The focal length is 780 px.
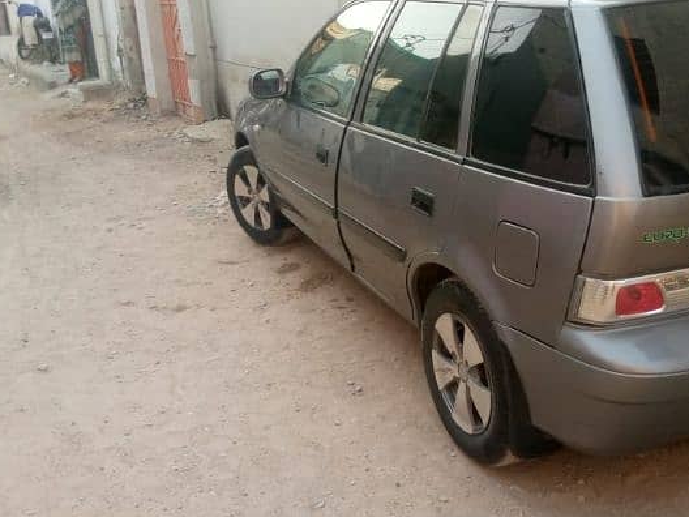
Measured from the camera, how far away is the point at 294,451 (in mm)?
3176

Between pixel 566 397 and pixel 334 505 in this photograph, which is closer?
pixel 566 397

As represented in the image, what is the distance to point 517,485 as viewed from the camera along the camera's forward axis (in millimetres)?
2814

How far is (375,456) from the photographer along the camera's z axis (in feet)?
10.1

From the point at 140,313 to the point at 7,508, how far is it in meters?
1.71

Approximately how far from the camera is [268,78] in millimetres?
4366

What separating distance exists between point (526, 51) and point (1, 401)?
9.31ft

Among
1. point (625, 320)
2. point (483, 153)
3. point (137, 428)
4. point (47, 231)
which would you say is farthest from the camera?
point (47, 231)

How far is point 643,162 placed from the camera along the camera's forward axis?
207cm

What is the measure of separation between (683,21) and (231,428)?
2.34 m

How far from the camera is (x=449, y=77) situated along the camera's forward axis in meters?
2.82

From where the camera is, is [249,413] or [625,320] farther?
[249,413]

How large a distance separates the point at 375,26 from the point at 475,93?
1066 mm

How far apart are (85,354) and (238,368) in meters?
0.86

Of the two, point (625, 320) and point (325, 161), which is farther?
point (325, 161)

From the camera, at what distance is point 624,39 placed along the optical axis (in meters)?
2.18

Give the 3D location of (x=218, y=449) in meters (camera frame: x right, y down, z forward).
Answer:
(-0.50, 0.77, 3.23)

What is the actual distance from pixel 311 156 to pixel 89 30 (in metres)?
12.6

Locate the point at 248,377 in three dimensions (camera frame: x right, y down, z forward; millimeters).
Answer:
(-450, 564, 3773)

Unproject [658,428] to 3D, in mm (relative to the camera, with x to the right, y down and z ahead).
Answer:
(903, 490, 2205)

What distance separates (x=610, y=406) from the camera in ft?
7.13

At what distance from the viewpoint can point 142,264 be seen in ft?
17.7

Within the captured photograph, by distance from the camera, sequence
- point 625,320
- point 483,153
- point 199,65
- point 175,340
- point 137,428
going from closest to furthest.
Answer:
1. point 625,320
2. point 483,153
3. point 137,428
4. point 175,340
5. point 199,65
